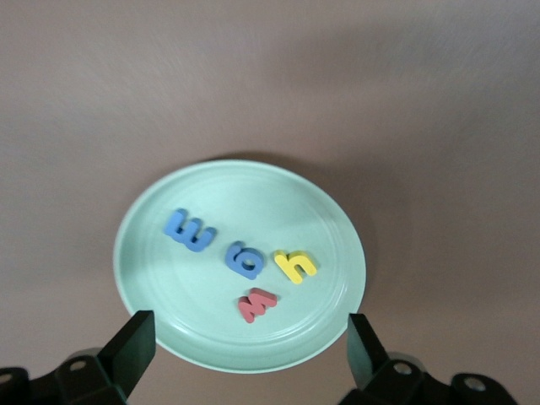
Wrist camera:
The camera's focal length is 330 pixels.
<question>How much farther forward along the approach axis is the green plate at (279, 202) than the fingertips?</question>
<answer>approximately 101 millimeters</answer>
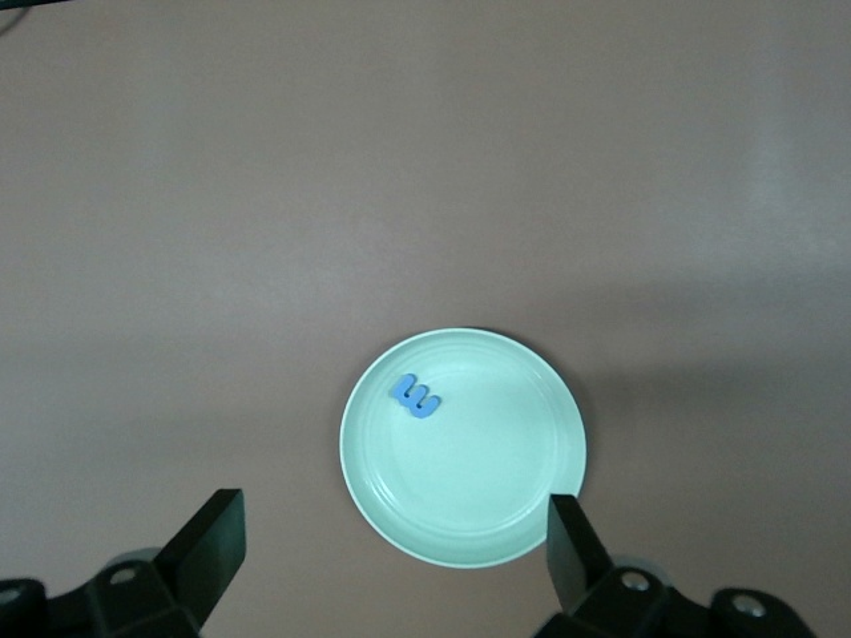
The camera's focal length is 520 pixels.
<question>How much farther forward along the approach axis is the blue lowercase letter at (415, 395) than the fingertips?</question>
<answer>approximately 273 millimeters</answer>
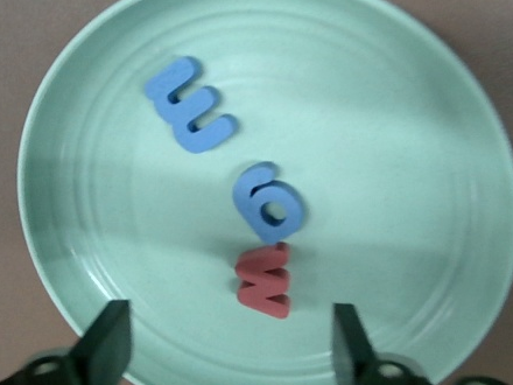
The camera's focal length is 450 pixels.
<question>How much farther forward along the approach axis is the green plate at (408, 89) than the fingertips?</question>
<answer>approximately 14 millimeters</answer>
